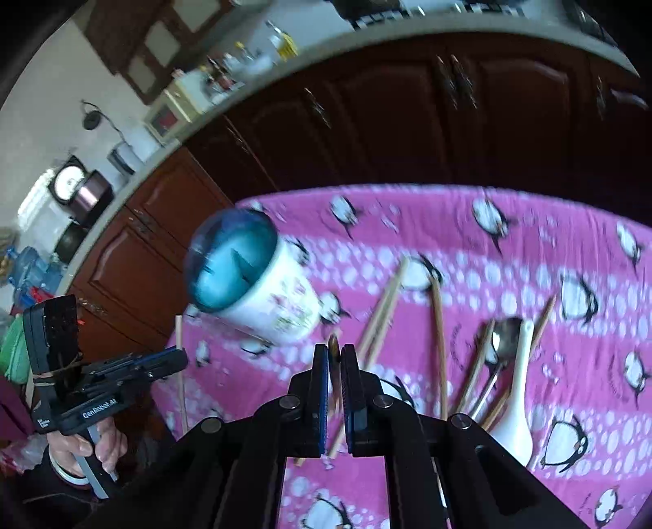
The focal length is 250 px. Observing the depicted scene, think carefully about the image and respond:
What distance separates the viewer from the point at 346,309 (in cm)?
29.5

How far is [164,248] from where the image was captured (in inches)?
39.87

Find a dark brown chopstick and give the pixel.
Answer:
[334,346]

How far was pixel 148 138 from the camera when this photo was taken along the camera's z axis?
113.9 cm

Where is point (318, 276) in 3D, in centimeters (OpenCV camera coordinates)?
(-1.3, -1.8, 34.5)

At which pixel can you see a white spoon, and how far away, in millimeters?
[518, 402], 149 millimeters

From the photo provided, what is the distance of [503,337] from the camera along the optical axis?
190 mm

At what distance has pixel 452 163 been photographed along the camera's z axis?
24.56 inches

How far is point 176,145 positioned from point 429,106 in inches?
44.25

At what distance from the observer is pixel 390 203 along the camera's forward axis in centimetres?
29.5

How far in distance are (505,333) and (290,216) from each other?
34.5 centimetres

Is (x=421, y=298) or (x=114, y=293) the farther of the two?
(x=114, y=293)

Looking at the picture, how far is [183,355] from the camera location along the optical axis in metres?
0.183

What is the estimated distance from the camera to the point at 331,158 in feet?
2.642

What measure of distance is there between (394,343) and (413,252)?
113mm

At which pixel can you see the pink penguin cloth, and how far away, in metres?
(529, 243), 0.200 metres

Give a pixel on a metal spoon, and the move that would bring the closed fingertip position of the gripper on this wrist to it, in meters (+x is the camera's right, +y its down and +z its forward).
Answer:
[503,337], offset (0.162, 0.009, 0.061)

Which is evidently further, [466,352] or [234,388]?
[234,388]

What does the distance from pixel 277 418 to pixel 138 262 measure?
1.210 m

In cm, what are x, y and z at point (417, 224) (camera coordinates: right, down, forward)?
(10.6, -7.8, 28.1)

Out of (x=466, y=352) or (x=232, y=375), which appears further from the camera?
(x=232, y=375)

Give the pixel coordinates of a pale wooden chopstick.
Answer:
(182, 400)
